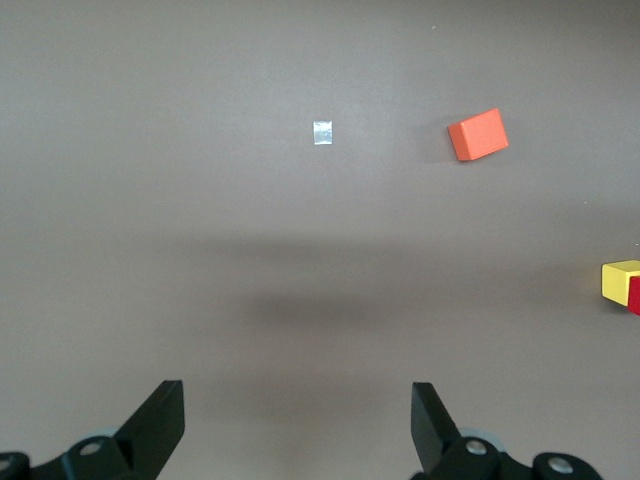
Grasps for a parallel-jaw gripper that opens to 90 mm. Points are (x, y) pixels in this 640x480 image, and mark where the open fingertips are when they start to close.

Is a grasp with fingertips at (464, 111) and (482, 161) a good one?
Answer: Yes

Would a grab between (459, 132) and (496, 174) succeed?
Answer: No

